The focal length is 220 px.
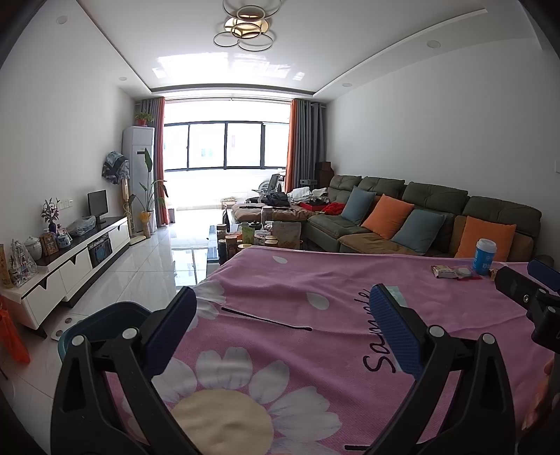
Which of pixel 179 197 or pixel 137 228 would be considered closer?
pixel 137 228

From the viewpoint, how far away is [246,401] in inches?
5.15

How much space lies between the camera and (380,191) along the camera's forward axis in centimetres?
209.4

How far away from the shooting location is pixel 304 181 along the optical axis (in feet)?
11.673

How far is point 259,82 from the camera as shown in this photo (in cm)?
284.6

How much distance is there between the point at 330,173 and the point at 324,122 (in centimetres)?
104.2

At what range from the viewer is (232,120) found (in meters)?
4.441

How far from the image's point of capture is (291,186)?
3.749 m

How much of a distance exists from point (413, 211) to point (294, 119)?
2.770 metres

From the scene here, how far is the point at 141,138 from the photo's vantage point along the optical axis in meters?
2.574

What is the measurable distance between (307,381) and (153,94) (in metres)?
4.043

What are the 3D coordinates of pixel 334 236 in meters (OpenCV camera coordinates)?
(0.469, 0.099, 1.935)

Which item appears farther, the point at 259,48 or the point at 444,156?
the point at 259,48

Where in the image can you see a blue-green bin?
(102, 322)

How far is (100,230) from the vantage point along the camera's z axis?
1.623m

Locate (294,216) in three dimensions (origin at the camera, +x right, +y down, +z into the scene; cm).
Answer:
(13.6, -11.4, 250.2)

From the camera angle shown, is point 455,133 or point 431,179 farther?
point 431,179

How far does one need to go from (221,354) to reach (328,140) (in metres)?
3.949
